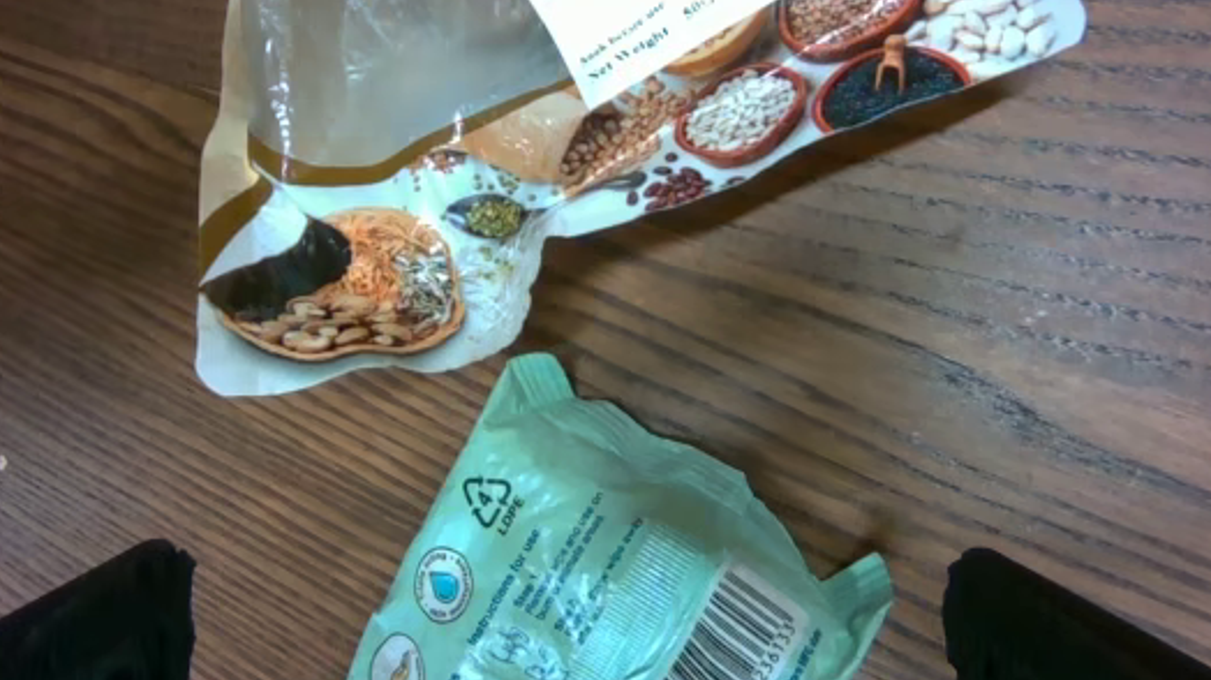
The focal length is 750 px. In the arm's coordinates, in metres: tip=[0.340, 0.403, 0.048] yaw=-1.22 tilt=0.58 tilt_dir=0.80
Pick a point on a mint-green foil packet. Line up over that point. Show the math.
Mint-green foil packet: pixel (611, 602)
Where the gripper would land: (639, 534)
Error right in the picture ≈ -0.004 m
Error up in the picture ≈ -0.011 m
Picture right, in the arm's axes = (cos(yaw), sin(yaw)) = (cos(-1.22), sin(-1.22)) = (0.344, -0.939)
Picture up, in the arm's axes = (-sin(yaw), cos(yaw)) = (0.939, 0.344)
Move = error right * picture right + error up * picture up = -0.004 * (0.344, -0.939) + (-0.011) * (0.939, 0.344) = (-0.012, 0.000) m
New position = tip + move = (0.340, 0.403) + (-0.012, 0.000) = (0.328, 0.403) m
Distance to move = sqrt((-0.012)^2 + 0.000^2) = 0.012 m
Lined up before moving (within 0.02 m)? 0.012 < 0.02, so yes
